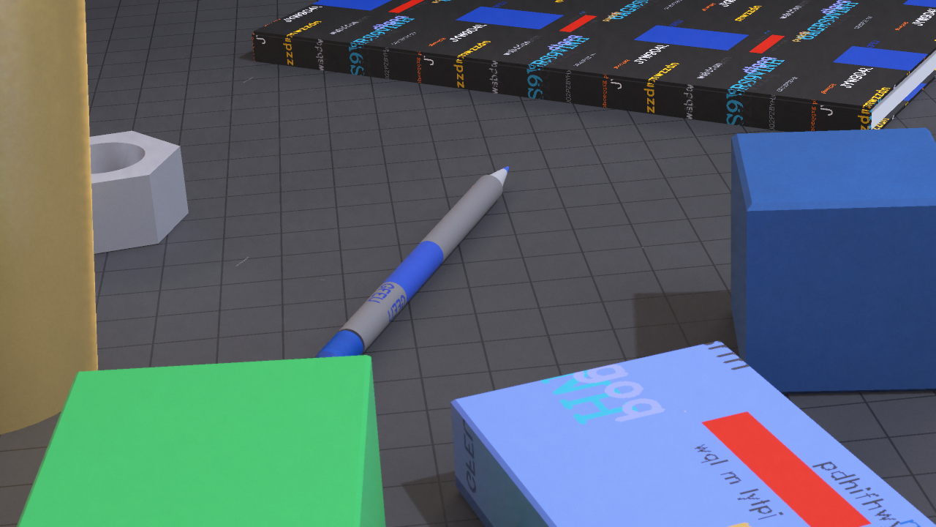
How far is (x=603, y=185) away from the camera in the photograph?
0.522 metres

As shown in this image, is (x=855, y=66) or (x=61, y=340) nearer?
(x=61, y=340)

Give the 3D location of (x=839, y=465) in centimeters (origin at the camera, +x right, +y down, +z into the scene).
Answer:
(6.7, 3.7, 33.2)

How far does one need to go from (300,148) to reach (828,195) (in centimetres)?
22.1

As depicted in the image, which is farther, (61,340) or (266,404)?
(61,340)

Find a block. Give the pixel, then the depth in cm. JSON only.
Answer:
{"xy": [835, 259], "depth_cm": 38.7}

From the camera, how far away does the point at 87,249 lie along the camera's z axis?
1.350 feet

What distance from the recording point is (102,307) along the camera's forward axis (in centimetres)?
46.5

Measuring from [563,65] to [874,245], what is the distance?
221 millimetres

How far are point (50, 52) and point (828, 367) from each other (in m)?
0.179

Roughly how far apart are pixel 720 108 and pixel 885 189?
0.179 meters

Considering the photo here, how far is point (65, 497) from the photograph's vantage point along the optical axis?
0.960 feet

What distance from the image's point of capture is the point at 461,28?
0.636m

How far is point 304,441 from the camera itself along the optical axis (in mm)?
305

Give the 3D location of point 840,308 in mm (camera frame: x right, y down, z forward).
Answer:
(80, 10, 392)

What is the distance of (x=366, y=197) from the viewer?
1.720 ft

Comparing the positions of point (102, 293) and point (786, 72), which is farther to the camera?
point (786, 72)

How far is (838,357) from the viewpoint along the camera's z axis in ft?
1.301
